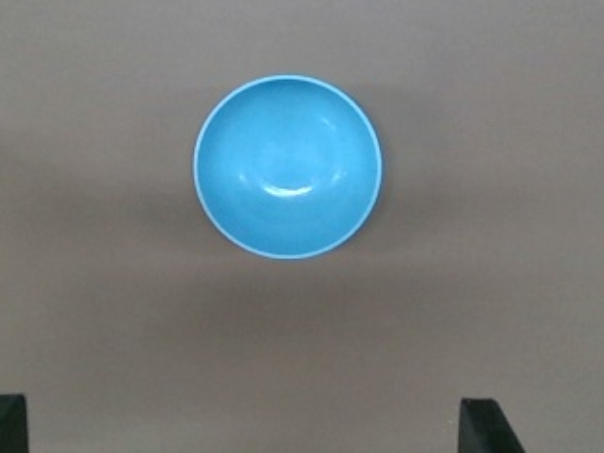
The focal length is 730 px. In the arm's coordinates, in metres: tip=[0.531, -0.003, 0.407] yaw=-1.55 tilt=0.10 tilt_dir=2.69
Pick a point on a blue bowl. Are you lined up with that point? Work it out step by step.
Blue bowl: pixel (289, 163)
Spot straight below the gripper: (302, 129)
Offset right in the image ≈ -0.011 m
Offset up in the image ≈ -0.026 m
Image right, in the arm's axes = (cos(yaw), sin(yaw)) = (cos(-1.55), sin(-1.55)) = (0.021, -1.000)
Image up, in the arm's axes = (-sin(yaw), cos(yaw)) = (1.000, 0.021)
Move = offset right × image right + offset up × image up = -0.011 × (0.021, -1.000) + (-0.026) × (1.000, 0.021) = (-0.026, 0.010) m
Target = tip + move = (0.531, -0.003) + (-0.026, 0.010) = (0.505, 0.007) m
Distance to move = √((-0.026)² + 0.010²) = 0.028 m
Lined up (within 0.02 m)? 0.028 ≥ 0.02, so no
